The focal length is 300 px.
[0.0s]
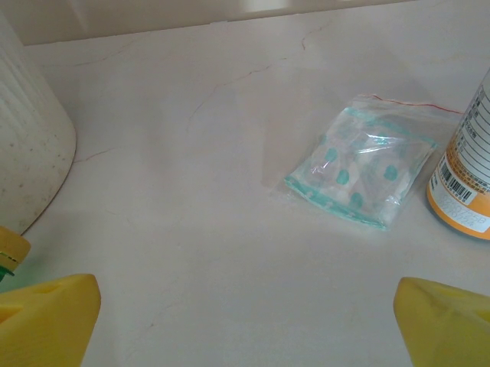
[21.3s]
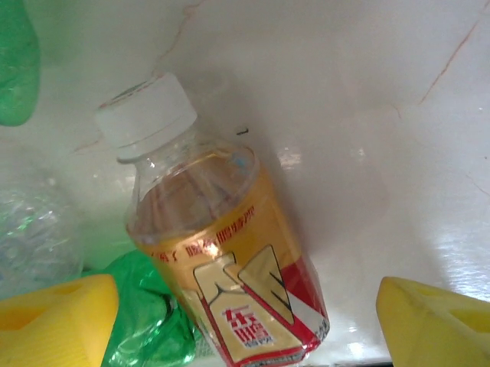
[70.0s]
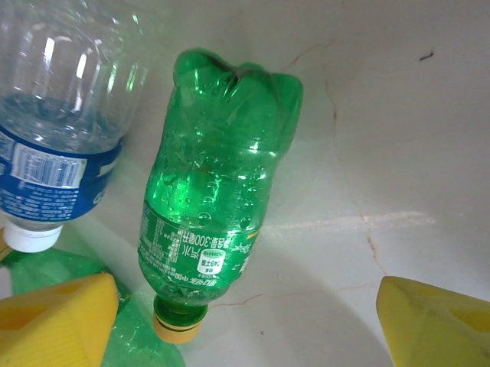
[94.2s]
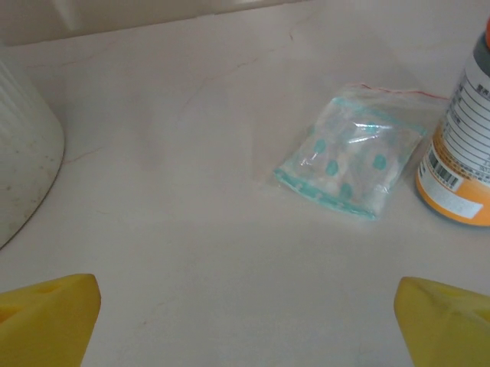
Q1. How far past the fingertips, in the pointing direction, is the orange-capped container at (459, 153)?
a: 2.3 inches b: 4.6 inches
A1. a: 2.3 inches

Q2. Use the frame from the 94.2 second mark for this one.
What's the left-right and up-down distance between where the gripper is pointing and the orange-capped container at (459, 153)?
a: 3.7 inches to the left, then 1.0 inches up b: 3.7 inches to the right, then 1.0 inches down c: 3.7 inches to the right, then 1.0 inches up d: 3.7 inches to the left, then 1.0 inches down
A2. c: 3.7 inches to the right, then 1.0 inches up

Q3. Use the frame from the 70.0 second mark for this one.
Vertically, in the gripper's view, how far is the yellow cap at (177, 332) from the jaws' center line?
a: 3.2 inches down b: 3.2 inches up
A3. a: 3.2 inches down

